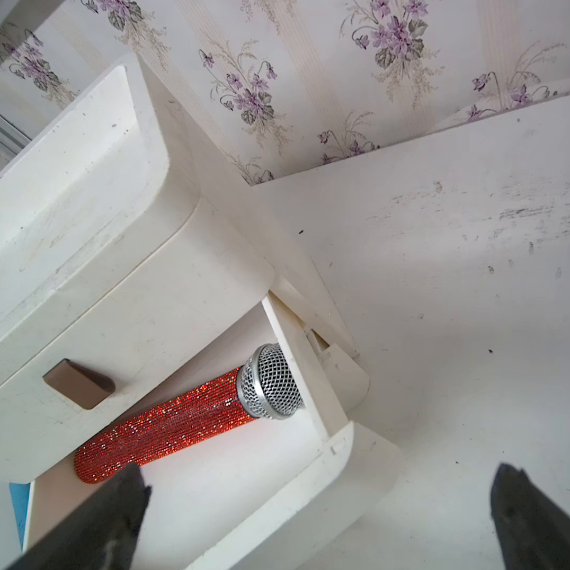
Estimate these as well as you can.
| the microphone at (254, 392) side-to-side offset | 0.042 meters to the left |
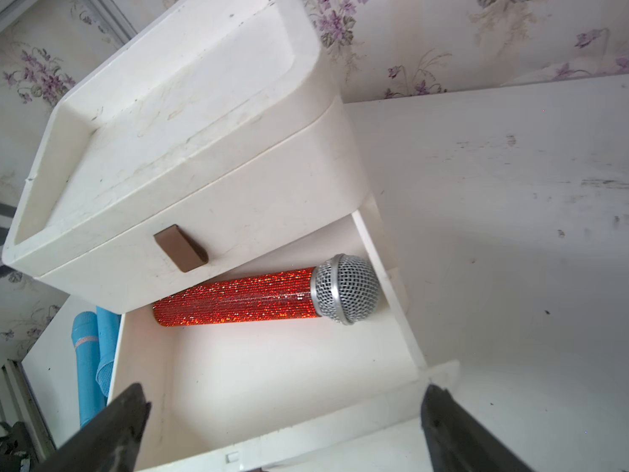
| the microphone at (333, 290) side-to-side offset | 0.039 meters to the right |
